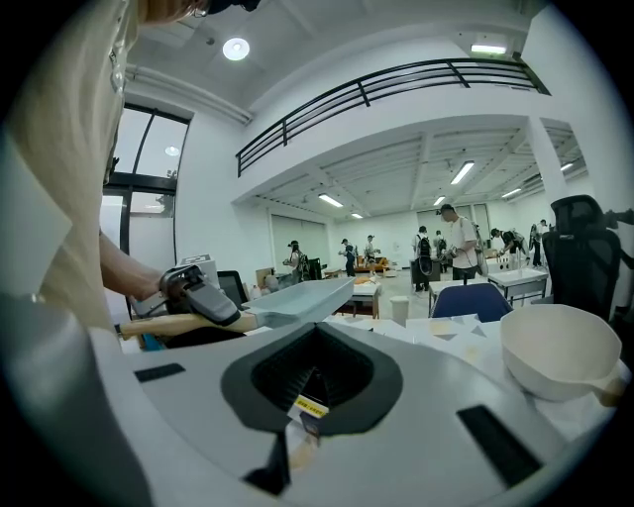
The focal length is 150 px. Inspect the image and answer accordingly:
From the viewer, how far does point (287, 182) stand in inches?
117.60

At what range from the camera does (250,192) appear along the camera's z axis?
108.20 inches

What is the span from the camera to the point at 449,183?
301.0 cm

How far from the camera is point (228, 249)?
291.6cm

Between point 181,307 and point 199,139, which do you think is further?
point 199,139

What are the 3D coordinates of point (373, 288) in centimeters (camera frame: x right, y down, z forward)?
(70.2, 46.9, 175.2)

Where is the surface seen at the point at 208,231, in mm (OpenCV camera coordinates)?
(-2167, -391, 2589)

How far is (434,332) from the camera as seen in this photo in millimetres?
362

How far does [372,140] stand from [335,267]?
15.171ft

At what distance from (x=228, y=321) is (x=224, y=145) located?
4.198 metres

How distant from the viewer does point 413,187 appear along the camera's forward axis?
3.488 m

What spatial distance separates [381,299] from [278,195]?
3513 millimetres

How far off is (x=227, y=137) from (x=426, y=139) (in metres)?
4.073

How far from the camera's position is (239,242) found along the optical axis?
3.127m

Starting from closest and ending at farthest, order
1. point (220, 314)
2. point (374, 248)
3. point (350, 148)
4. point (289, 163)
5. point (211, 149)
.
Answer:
point (220, 314)
point (350, 148)
point (289, 163)
point (211, 149)
point (374, 248)

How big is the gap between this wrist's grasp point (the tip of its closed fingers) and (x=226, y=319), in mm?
96

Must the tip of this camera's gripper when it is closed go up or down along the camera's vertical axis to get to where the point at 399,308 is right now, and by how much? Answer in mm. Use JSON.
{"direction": "down", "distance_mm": 852}

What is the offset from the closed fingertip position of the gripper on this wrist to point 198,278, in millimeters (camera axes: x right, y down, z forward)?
(-158, -14, 68)

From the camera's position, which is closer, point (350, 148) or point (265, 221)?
point (350, 148)

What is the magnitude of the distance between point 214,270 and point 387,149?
2.873 meters

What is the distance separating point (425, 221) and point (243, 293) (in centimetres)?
588.6

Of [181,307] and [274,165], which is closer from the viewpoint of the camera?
[181,307]

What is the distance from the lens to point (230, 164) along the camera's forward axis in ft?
9.521

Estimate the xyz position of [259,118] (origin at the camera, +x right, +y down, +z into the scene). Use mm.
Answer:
(-1419, -3240, 2799)

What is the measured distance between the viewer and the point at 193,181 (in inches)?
90.63

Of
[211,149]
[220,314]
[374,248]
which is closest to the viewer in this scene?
[220,314]

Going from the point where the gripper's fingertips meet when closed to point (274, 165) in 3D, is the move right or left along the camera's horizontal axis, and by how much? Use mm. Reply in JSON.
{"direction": "left", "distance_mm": 704}
